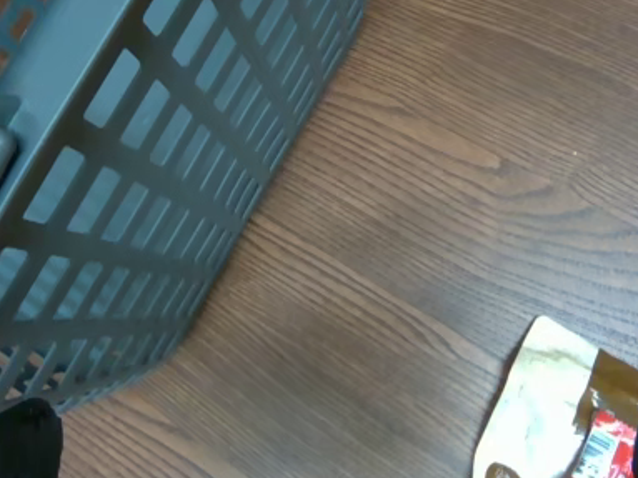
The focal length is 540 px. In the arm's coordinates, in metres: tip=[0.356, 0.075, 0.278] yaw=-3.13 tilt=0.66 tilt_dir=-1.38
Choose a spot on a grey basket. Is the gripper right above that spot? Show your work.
Grey basket: at (220, 55)
Going straight down, the gripper lands at: (391, 367)
Gap right in the image ≈ -0.062 m
Gap up in the image ≈ 0.131 m
Image right, in the arm's axes = (cos(yaw), sin(yaw)) = (cos(-3.13), sin(-3.13)) = (-1.000, -0.012)
Image up, in the arm's axes = (-sin(yaw), cos(yaw)) = (0.012, -1.000)
Move = gap right × image right + gap up × image up = -0.062 × (-1.000, -0.012) + 0.131 × (0.012, -1.000) = (0.064, -0.130) m
New position = tip + move = (0.356, 0.075) + (0.064, -0.130) = (0.420, -0.055) m
Distance to move = √(0.064² + (-0.130)²) = 0.145 m
Lined up (within 0.02 m)? 0.145 ≥ 0.02, so no
